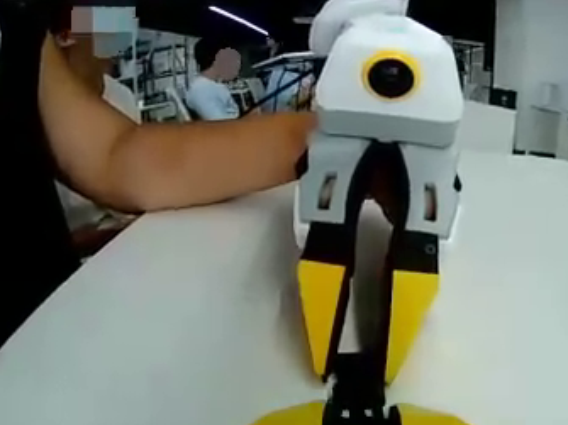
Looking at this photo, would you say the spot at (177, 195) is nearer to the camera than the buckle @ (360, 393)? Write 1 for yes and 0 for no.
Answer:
0
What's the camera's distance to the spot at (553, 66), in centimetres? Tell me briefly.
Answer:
The spot at (553, 66) is at a depth of 327.3 centimetres.
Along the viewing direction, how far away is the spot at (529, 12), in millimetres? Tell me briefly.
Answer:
The spot at (529, 12) sits 3163 millimetres from the camera.
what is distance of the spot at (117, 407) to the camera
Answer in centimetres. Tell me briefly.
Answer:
From where the picture was taken, the spot at (117, 407) is about 13.0 centimetres away.
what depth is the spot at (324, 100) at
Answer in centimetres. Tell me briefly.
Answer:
The distance from the camera to the spot at (324, 100) is 16.0 centimetres.
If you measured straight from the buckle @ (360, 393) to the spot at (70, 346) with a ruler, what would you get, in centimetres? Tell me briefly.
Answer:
Going straight from the buckle @ (360, 393) to the spot at (70, 346) covers 16.2 centimetres.
